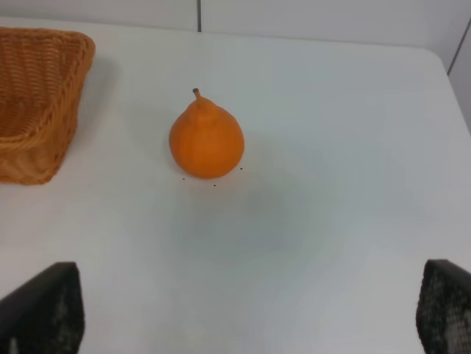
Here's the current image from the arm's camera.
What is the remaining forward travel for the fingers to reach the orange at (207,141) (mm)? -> 329 millimetres.
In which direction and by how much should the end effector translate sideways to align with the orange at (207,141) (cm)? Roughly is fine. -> Left: 3 centimetres.
